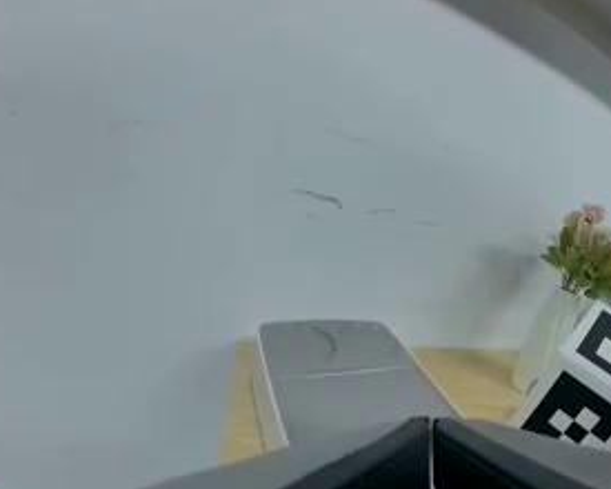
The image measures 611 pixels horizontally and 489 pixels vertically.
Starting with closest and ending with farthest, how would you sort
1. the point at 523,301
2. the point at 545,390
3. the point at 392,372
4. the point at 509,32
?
the point at 545,390 → the point at 392,372 → the point at 509,32 → the point at 523,301

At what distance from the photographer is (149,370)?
1.934 ft

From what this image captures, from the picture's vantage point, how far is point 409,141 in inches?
19.93

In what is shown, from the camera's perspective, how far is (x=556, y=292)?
0.46m

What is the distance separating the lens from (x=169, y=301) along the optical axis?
0.56 metres

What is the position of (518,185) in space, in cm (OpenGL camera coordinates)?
(38.9, 11.8, -53.3)

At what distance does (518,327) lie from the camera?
24.66 inches

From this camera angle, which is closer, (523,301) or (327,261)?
(327,261)

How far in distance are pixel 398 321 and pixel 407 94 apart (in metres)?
0.40

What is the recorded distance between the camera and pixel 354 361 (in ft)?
1.35

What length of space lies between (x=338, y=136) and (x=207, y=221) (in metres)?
0.23

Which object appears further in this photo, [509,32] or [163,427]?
[163,427]

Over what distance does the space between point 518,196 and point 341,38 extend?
420mm

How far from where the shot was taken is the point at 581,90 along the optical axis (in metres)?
0.48

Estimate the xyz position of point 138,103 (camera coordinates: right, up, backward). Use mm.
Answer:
(-245, 195, -476)

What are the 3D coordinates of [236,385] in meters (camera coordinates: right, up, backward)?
(-0.105, -0.197, -0.479)

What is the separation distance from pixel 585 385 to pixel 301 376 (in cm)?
31.5

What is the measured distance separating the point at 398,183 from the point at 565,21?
1.545ft

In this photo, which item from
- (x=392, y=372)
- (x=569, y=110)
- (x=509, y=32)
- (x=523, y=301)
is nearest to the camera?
(x=392, y=372)

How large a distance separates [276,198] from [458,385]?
439mm

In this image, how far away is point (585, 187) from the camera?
53.8cm

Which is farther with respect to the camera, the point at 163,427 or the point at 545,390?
the point at 163,427

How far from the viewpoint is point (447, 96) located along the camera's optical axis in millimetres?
487
